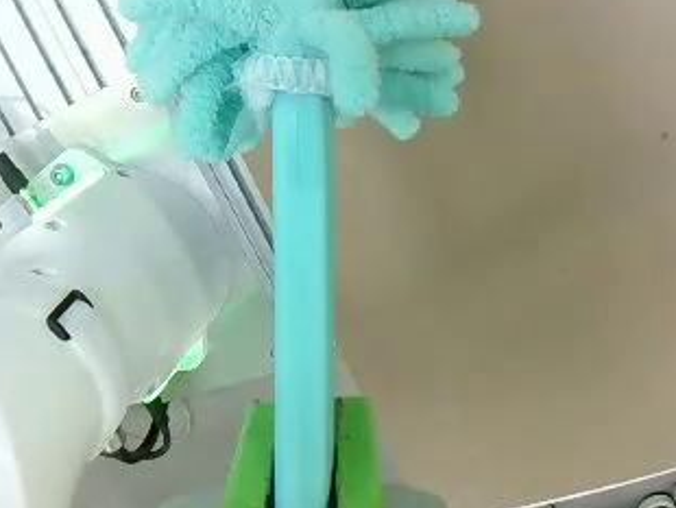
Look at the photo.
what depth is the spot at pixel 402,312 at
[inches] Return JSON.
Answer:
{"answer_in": 15.4}
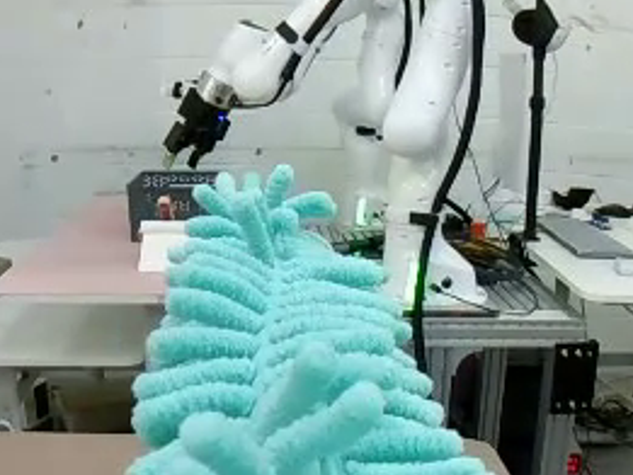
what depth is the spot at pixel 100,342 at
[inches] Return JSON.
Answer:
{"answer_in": 67.1}
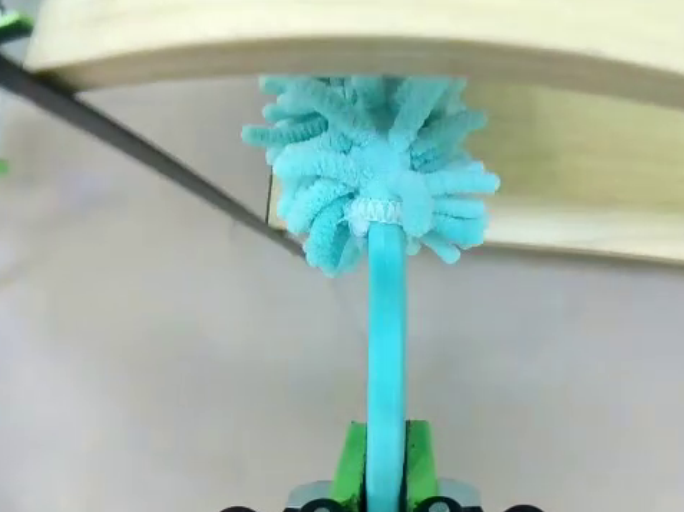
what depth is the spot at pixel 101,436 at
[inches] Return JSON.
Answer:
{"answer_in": 18.0}
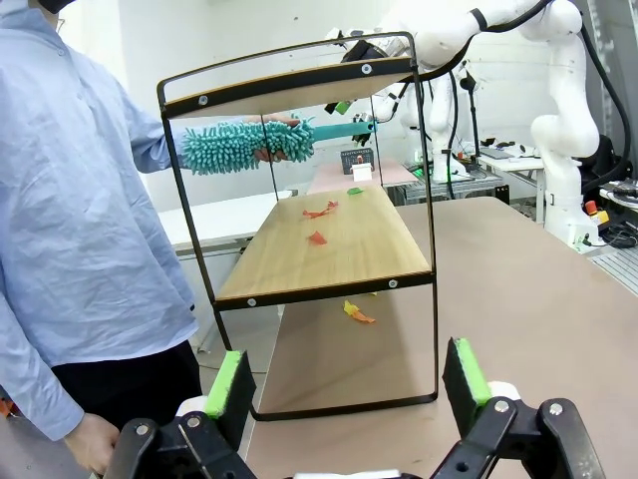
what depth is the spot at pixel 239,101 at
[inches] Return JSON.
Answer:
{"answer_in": 10.3}
